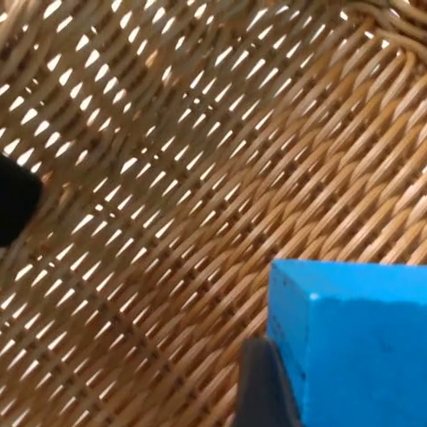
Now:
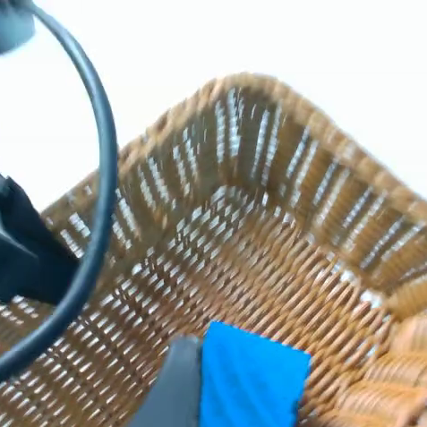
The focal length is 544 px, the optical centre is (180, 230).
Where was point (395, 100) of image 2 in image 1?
out of view
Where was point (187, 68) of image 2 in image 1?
out of view
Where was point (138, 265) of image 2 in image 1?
[134, 156]
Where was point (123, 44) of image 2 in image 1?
out of view
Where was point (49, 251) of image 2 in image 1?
out of view
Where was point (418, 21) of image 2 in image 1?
out of view
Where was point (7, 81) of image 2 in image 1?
out of view
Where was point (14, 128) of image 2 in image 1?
out of view
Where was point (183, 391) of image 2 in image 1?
on the gripper
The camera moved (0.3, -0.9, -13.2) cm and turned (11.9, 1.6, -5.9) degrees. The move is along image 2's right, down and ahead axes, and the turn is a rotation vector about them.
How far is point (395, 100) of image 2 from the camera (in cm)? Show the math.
Match in image 1: out of view, so can't triangulate
Depth ≈ 47.5 cm
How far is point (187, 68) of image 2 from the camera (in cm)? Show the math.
Match in image 1: out of view, so can't triangulate
Depth ≈ 48.7 cm
